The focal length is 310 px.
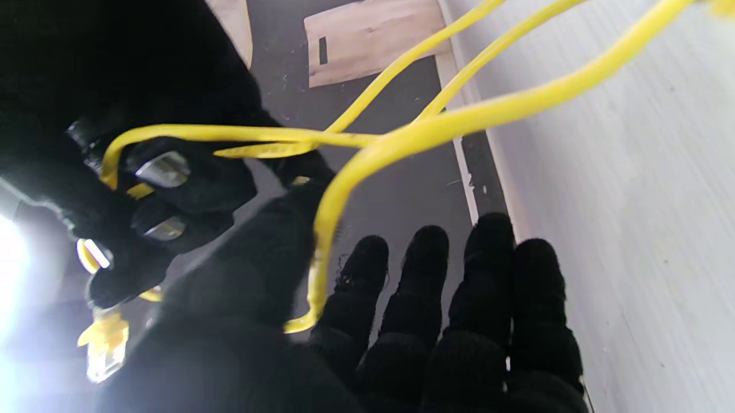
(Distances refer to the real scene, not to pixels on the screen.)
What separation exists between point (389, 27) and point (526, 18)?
0.46 meters

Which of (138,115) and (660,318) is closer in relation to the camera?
(138,115)

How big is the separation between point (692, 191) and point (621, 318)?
0.13m

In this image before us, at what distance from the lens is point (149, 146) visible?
0.11 meters

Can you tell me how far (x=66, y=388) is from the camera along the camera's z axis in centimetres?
55.2

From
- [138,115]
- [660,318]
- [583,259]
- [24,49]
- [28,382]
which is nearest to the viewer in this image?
[24,49]

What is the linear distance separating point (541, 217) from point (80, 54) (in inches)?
15.59

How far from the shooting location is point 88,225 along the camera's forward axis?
11.9cm

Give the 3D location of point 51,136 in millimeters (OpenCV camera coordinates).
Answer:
(-119, -27, 117)

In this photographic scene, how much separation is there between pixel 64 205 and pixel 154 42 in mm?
70

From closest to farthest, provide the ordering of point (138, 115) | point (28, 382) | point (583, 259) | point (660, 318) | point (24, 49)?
1. point (24, 49)
2. point (138, 115)
3. point (660, 318)
4. point (583, 259)
5. point (28, 382)

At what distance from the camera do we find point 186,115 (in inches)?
5.35

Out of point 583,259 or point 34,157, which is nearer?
point 34,157

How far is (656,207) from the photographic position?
191mm

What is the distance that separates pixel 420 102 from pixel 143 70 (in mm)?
563

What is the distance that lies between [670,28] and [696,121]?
49 mm

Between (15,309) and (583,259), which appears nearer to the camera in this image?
(583,259)

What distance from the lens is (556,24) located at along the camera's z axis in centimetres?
25.2

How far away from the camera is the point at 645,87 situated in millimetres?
180

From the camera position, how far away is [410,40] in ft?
2.19

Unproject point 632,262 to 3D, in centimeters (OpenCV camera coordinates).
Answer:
(19.1, 3.8, 22.2)

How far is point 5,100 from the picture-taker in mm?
105

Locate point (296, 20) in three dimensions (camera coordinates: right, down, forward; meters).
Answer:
(-0.182, -0.495, 0.818)
